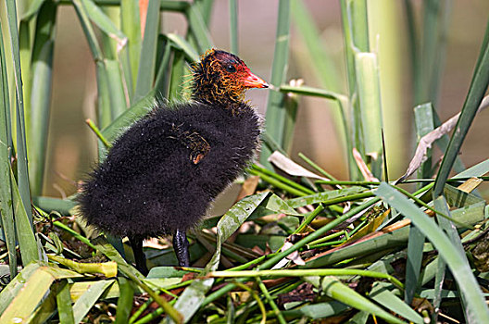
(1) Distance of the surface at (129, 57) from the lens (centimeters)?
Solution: 76.2 centimeters
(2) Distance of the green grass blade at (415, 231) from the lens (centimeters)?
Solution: 52.1 centimeters
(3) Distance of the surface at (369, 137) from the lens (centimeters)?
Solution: 75.2 centimeters
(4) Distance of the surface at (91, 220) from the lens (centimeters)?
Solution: 60.6 centimeters
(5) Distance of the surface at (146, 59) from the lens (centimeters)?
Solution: 72.7 centimeters
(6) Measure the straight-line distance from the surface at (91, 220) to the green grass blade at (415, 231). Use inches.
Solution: 8.6 inches
